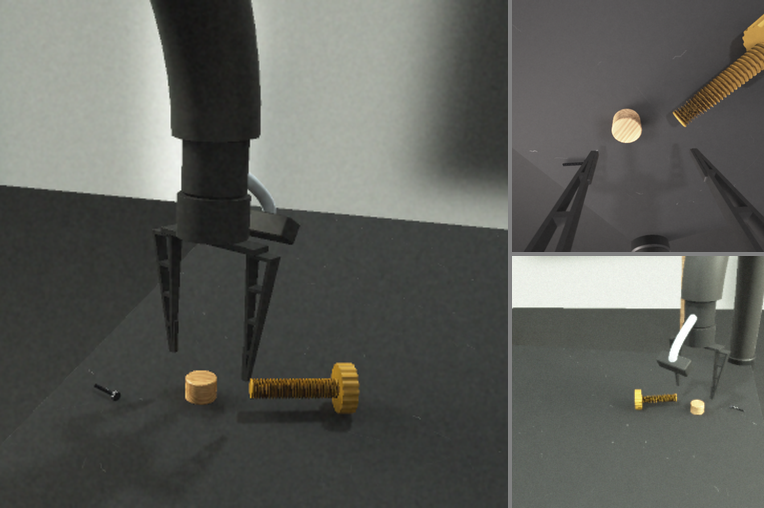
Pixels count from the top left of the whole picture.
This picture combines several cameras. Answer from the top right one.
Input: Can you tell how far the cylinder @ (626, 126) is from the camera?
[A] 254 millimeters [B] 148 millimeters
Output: [B]
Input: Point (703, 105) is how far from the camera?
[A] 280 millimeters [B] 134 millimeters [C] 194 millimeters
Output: [B]
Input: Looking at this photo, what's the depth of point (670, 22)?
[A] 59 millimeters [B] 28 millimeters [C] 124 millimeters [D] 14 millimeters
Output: [C]
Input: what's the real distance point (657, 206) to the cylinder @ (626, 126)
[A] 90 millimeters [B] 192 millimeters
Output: [B]
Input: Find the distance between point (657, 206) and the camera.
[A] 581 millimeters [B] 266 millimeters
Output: [B]
